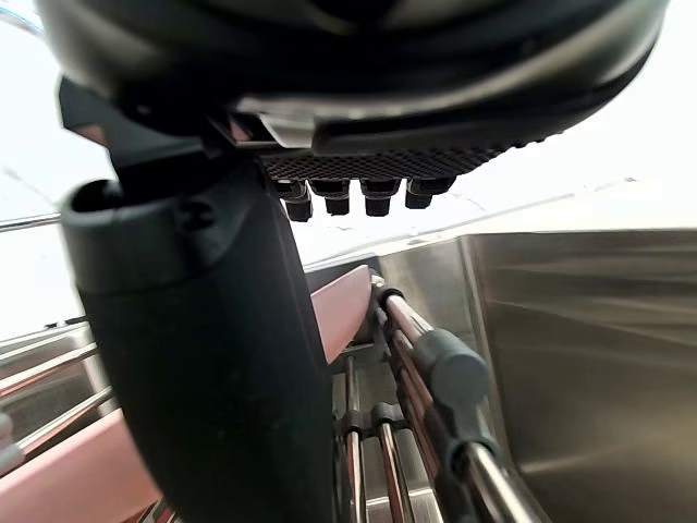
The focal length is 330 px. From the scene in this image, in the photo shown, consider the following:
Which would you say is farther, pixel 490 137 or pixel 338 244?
pixel 338 244

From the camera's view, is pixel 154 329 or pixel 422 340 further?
pixel 422 340

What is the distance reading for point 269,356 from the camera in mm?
60

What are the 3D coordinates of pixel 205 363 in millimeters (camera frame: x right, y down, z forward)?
(-25, 16, 55)

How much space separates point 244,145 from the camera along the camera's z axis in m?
0.062

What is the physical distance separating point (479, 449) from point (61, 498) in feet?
0.333

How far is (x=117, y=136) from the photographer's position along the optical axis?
0.175 ft

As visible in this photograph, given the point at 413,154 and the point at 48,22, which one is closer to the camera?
the point at 48,22

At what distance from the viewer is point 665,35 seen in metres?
0.415

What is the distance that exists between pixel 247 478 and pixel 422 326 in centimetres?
5.9

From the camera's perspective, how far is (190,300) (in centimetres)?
5.2

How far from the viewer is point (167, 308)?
5.2cm

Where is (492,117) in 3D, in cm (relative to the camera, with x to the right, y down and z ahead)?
(2.5, -2.7, 5.9)

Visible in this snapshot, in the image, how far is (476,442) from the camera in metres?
0.069

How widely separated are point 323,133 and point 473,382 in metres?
0.062

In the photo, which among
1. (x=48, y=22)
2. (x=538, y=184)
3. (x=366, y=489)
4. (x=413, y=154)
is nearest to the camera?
(x=48, y=22)

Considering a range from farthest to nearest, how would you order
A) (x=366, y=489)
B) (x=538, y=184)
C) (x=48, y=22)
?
(x=538, y=184)
(x=366, y=489)
(x=48, y=22)

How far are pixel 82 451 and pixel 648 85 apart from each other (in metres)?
0.630

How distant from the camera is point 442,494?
0.069 m

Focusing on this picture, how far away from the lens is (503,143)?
0.066m

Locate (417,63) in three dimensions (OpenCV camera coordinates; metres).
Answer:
(0.010, -0.031, 0.051)

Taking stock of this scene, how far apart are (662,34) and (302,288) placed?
620mm

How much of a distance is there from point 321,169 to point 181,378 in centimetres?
5.4
